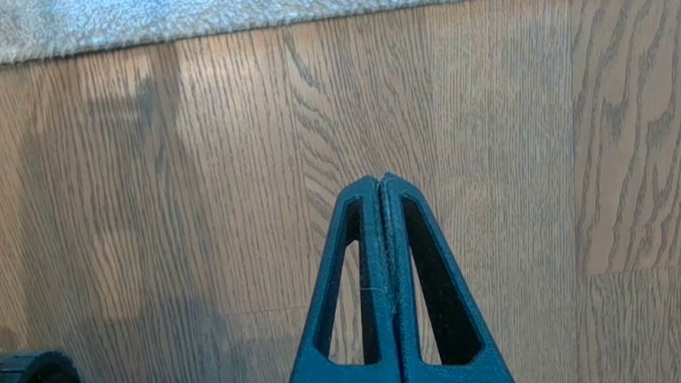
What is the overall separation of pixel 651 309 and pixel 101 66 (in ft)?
1.886

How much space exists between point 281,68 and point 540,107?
0.773ft

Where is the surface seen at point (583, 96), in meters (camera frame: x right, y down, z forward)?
(0.217, -0.084, 0.491)

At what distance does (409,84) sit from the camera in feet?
1.620

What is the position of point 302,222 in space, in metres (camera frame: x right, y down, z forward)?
(-0.037, 0.031, 0.523)

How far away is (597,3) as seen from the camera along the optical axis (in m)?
0.475

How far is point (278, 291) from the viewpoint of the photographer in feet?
1.766

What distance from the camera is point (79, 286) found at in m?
0.545

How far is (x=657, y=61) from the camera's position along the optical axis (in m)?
0.484

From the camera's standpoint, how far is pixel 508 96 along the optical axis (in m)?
0.493

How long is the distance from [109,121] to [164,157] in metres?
0.060

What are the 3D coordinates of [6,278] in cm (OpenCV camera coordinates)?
(-34.1, 8.9, 54.5)

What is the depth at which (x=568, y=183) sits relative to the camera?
19.97 inches

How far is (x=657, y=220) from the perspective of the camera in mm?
513

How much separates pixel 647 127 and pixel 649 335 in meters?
0.208

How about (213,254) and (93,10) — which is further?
(213,254)

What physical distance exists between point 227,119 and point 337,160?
0.353 feet

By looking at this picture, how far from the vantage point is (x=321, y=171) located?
1.680 feet

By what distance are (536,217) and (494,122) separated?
0.328 ft
